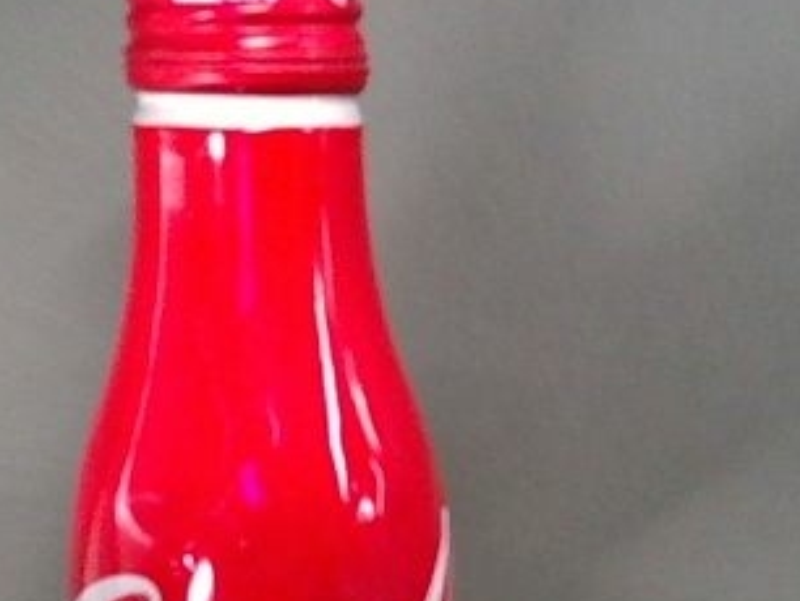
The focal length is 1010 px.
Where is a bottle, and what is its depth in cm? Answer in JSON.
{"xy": [260, 550], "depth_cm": 10.7}
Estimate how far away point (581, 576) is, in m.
0.234
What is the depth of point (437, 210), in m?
0.216
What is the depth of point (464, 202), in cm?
21.6
